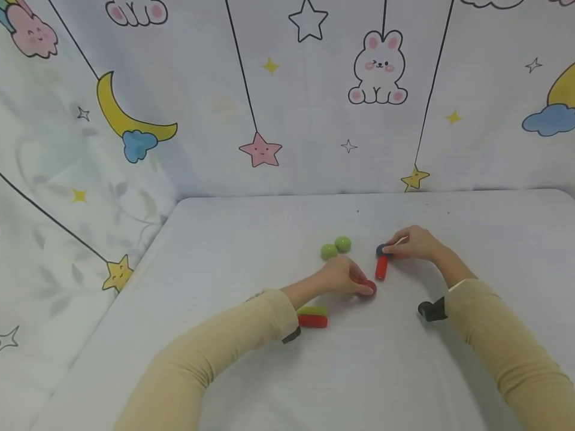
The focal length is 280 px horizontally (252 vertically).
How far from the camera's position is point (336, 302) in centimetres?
49.7

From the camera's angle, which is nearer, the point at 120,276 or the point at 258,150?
the point at 120,276

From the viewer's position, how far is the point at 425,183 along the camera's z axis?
0.71 m

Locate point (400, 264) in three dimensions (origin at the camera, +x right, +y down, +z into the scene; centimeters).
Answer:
(22.2, 10.7, 53.3)

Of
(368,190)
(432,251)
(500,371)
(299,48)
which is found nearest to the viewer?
(500,371)

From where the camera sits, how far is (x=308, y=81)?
549 mm

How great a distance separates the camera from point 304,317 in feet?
1.58

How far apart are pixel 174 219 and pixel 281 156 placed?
32.7 cm

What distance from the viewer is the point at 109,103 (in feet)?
1.97

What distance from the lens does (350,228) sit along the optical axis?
64.9 centimetres

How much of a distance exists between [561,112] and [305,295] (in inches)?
25.68

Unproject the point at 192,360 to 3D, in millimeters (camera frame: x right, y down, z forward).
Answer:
(-93, 160, 289)

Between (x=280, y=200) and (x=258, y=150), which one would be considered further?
(x=280, y=200)

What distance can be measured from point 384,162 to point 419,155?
84 millimetres

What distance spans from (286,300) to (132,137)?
54.4 centimetres

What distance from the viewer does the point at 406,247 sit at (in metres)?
0.49

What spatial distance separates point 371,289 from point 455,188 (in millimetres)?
437

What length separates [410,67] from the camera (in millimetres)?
503

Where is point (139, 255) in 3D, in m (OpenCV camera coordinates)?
(-0.321, 0.099, 0.654)

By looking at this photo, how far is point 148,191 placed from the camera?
696mm

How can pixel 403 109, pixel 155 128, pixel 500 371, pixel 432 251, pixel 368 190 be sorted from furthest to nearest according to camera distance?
pixel 368 190, pixel 155 128, pixel 403 109, pixel 432 251, pixel 500 371

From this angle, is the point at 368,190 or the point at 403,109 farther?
the point at 368,190

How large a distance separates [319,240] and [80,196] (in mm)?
443
